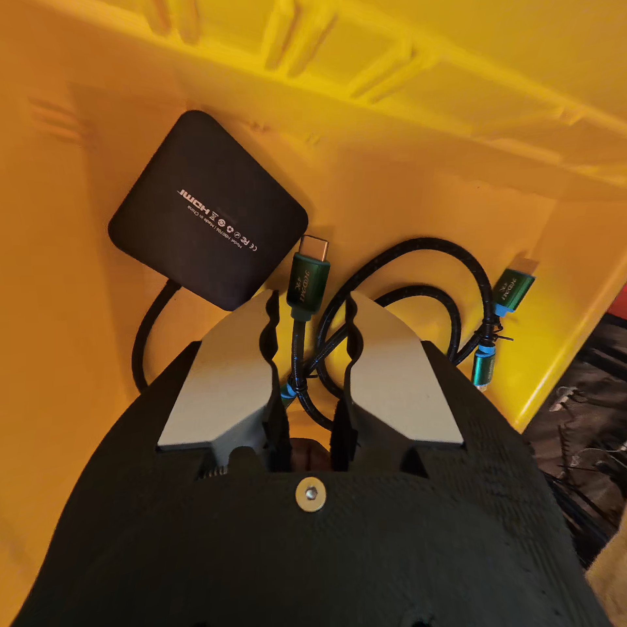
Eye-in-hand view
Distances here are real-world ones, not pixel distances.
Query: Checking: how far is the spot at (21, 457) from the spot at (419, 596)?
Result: Approximately 0.114m.
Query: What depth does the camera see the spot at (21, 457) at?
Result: Approximately 0.081m.
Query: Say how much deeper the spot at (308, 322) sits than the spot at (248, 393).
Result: Approximately 0.087m.
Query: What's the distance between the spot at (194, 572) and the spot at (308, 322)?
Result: Approximately 0.126m.
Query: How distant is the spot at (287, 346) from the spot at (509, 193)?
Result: Approximately 0.166m.
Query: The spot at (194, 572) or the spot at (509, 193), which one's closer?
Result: The spot at (194, 572).
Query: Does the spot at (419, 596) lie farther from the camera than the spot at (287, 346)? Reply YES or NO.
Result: NO.
